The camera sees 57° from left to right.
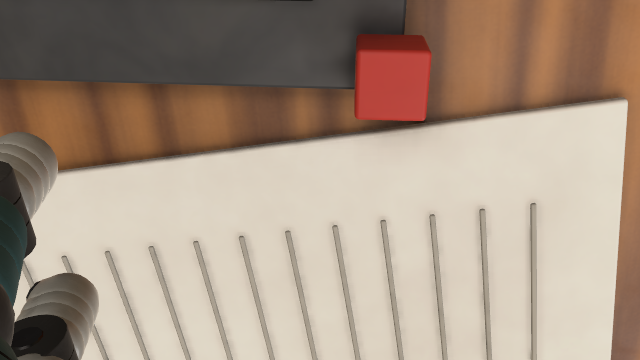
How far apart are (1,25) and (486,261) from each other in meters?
0.27

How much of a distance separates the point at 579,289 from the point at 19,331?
0.29m

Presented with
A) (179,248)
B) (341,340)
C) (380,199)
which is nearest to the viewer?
(380,199)

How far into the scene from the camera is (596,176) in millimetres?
301

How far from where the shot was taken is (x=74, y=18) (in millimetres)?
267

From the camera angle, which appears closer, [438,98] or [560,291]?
[438,98]

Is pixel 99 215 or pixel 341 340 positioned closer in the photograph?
pixel 99 215

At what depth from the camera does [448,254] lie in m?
0.33

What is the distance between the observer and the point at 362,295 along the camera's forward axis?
0.34m

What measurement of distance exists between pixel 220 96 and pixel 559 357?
0.25m

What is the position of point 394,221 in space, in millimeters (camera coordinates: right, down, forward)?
(40, 22, 318)

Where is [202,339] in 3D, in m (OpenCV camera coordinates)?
(-0.071, 0.097, 0.362)

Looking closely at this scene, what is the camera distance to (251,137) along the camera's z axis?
308 mm

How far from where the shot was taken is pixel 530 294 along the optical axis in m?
0.34

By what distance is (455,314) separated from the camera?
344mm

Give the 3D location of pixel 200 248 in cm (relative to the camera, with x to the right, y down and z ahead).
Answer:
(-6.7, 3.8, 33.3)

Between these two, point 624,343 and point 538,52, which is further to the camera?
point 624,343

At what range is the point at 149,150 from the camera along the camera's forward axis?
31.4 centimetres

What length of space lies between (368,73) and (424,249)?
0.12 meters

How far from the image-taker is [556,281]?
33.0 cm

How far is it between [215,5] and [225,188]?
97 mm

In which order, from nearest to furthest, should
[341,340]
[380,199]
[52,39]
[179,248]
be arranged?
[52,39] < [380,199] < [179,248] < [341,340]

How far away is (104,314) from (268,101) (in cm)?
16.9
